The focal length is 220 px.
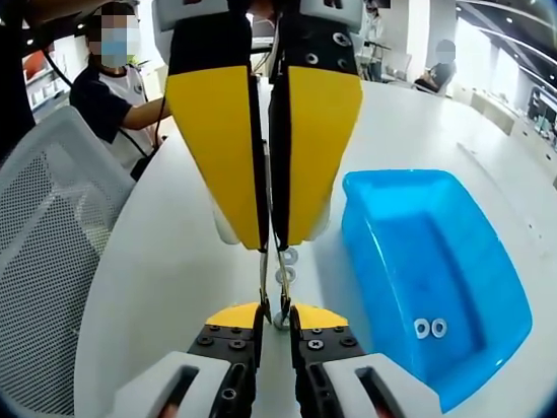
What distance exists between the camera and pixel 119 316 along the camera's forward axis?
0.121 metres

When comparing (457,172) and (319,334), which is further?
(457,172)

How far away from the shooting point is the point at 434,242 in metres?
0.160

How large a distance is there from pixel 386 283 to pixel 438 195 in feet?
0.416

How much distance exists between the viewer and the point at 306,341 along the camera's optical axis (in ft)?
0.233

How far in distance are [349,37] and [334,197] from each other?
17.2cm

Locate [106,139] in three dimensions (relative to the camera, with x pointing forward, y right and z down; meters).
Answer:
(0.463, -0.515, -0.207)

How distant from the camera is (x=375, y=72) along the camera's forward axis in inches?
79.69

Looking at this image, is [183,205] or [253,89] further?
[183,205]

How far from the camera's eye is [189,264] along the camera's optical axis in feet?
0.525

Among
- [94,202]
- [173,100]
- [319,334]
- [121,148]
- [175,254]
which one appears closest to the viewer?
[173,100]

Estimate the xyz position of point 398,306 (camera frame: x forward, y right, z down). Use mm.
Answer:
(88, 60, 49)

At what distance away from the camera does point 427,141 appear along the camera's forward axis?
12.05 inches

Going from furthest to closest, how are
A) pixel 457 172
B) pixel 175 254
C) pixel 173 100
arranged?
pixel 457 172 > pixel 175 254 > pixel 173 100

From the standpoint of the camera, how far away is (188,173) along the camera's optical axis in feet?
0.808

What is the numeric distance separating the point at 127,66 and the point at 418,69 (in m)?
3.909

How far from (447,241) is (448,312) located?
0.231ft

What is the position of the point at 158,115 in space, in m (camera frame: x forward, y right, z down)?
(0.482, -0.327, -0.256)

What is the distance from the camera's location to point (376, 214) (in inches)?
6.91

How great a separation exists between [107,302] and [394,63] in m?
3.907

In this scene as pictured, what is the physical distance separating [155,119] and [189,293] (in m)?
0.540

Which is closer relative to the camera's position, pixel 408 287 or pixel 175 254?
pixel 408 287

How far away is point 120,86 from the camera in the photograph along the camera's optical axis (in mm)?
494
